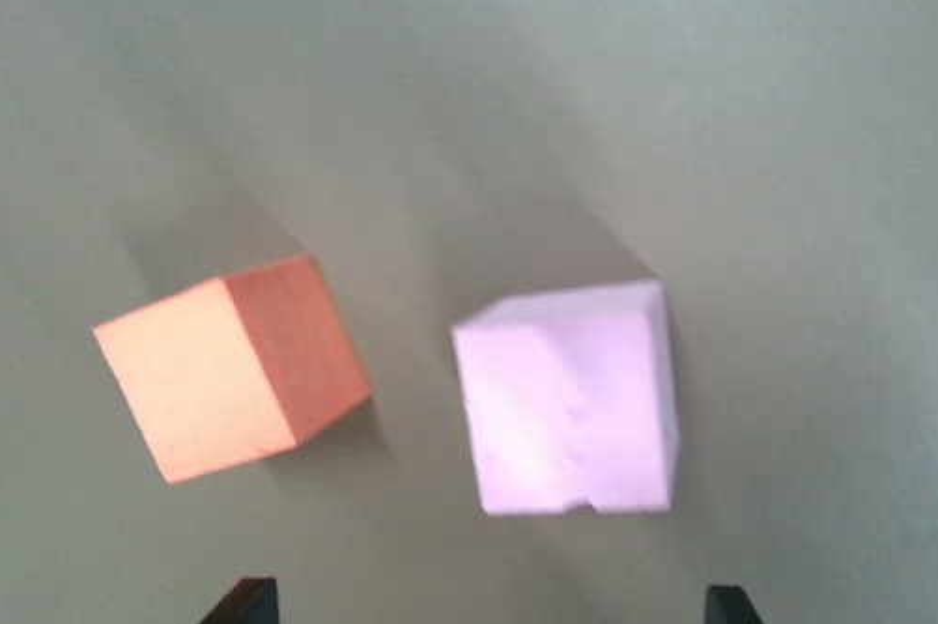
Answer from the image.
If you ran np.flipud on the photo, which side would the orange block located at (240,367) appear on, right or left?
a: right
b: left
b
Suppose I mirror this picture across its vertical axis. Would the orange block located at (240,367) then appear on the left or right?
a: left
b: right
b
